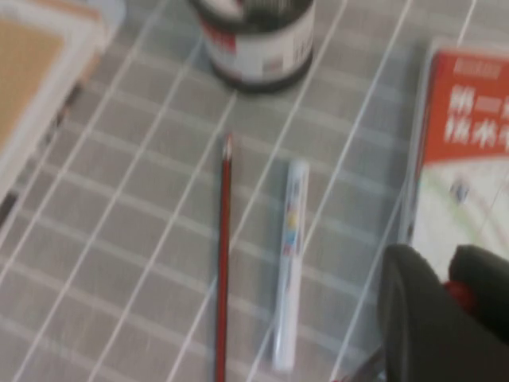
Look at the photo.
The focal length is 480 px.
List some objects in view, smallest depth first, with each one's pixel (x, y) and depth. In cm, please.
1. red and white book: [458, 192]; 30.2 cm
2. white pen: [286, 313]; 31.2 cm
3. dark red pencil: [225, 194]; 34.6 cm

